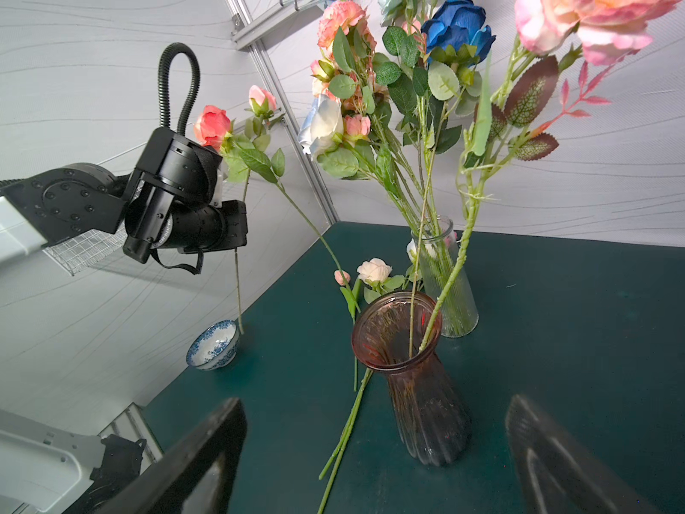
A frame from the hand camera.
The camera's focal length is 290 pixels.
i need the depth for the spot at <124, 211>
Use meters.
0.336 meters
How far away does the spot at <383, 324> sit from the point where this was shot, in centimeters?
33.7 centimeters
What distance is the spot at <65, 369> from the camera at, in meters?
0.669 meters
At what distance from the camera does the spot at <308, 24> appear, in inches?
28.7 inches
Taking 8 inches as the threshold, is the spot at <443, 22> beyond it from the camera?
yep
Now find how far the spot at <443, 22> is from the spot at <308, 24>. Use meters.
0.588 meters
